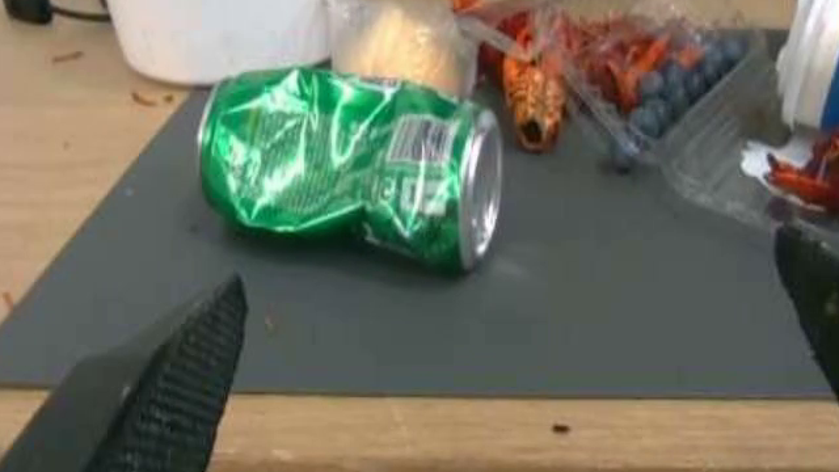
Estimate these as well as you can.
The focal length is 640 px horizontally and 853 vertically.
How far away from the viewer does the can at (307,151) sit? Report lengths in inches.

12.0

